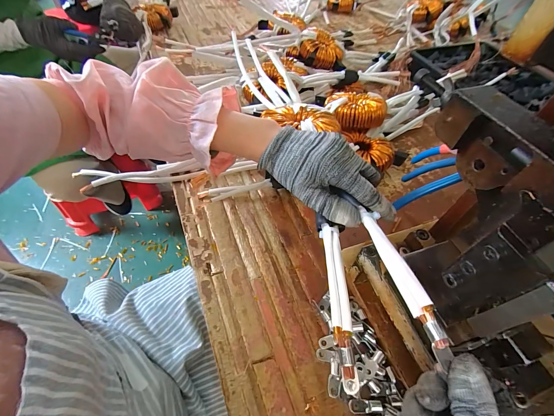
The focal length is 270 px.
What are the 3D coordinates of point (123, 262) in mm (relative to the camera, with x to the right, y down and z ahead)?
(-661, 236, 1145)

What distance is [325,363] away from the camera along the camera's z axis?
299 mm

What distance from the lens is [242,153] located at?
0.942 ft

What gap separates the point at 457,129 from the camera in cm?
19.8

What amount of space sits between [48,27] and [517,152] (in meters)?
0.894

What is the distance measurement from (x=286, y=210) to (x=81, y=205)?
1049 millimetres

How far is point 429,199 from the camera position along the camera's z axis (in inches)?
18.21

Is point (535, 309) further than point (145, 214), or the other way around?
point (145, 214)

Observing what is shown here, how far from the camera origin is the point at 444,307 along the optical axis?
0.220 metres

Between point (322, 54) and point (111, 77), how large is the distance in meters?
0.501

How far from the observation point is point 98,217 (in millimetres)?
1249

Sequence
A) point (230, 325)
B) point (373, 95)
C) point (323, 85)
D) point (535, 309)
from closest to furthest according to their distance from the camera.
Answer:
point (535, 309) < point (230, 325) < point (373, 95) < point (323, 85)

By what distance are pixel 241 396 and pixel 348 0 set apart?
46.59 inches

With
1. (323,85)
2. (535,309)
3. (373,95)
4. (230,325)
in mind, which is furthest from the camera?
(323,85)

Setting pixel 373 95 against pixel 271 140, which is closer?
pixel 271 140

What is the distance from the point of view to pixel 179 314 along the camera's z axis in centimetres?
41.3

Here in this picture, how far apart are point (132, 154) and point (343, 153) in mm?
238

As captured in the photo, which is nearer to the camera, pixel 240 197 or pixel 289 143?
pixel 289 143

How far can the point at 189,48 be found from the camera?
55.9 centimetres

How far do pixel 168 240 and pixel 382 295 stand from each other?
3.640 feet

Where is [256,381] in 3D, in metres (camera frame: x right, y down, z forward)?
(-0.022, 0.188, 0.289)

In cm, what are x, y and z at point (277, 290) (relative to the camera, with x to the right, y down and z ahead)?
(0.1, 10.8, 34.9)

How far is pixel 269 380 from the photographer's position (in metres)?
0.288
